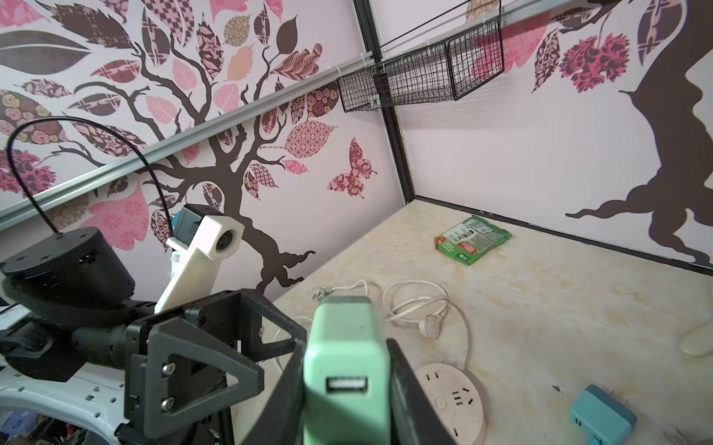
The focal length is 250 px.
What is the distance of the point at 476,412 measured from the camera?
1.025 feet

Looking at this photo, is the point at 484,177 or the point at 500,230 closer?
the point at 500,230

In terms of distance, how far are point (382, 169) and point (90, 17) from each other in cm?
75.2

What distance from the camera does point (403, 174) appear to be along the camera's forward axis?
887 mm

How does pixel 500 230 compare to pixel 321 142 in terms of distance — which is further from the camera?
pixel 321 142

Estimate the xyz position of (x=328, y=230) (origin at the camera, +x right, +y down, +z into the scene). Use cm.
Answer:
(-5.9, 5.6, 81.0)

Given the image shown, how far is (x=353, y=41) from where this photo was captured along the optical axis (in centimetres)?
71.8

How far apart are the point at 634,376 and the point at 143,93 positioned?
91.5 cm

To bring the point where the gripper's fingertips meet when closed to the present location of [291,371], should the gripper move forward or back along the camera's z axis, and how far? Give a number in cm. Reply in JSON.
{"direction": "back", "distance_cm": 1.7}

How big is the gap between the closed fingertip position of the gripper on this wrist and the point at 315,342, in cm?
2.5

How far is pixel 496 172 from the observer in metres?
0.631

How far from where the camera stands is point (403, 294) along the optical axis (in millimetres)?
547

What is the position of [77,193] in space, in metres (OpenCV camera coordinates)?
(-0.515, -0.032, 0.478)

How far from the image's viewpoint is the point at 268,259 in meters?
0.732

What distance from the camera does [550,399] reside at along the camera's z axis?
32.2 cm

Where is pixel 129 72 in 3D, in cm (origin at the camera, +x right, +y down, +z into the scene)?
(-43.9, -26.3, 50.4)

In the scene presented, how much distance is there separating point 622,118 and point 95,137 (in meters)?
0.964

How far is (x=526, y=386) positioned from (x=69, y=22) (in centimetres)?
93.4

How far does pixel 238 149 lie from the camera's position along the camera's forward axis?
632 mm

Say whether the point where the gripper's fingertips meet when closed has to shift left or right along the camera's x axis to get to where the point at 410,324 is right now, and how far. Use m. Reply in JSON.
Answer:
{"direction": "right", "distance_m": 0.125}

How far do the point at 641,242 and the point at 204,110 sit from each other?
918 millimetres

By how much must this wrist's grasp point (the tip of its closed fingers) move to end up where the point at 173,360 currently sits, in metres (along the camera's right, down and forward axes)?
(-0.117, 0.045, 0.077)

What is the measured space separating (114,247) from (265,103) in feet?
1.496

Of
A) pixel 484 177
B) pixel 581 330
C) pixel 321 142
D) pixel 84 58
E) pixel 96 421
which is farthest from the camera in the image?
pixel 321 142

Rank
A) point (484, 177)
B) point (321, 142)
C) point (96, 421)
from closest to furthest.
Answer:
point (96, 421)
point (484, 177)
point (321, 142)

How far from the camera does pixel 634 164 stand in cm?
42.7
